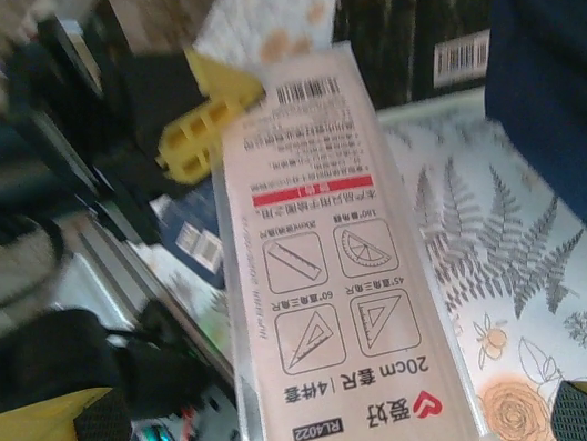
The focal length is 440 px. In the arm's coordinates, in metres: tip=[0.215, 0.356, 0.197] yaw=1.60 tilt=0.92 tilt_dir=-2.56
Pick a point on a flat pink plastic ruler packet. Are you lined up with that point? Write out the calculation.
Flat pink plastic ruler packet: pixel (343, 286)
Going straight down, the gripper lands at: (463, 392)
Offset right in the picture ≈ -0.037 m
Offset up in the picture ≈ 0.040 m
Picture right, in the arm's axes = (cos(yaw), sin(yaw)) = (cos(1.60), sin(1.60)) = (-0.029, 1.000)
Picture up, in the arm's axes = (-sin(yaw), cos(yaw)) = (-1.000, -0.029)
Move = offset right * picture right + offset up * picture up = -0.037 * (-0.029, 1.000) + 0.040 * (-1.000, -0.029) = (-0.039, -0.038) m
Goal = tip + move = (0.215, 0.356) + (-0.039, -0.038) = (0.176, 0.318) m
Length of the move = sqrt((-0.039)^2 + (-0.038)^2) = 0.054 m
Lined up (within 0.02 m)? 0.054 >= 0.02, so no
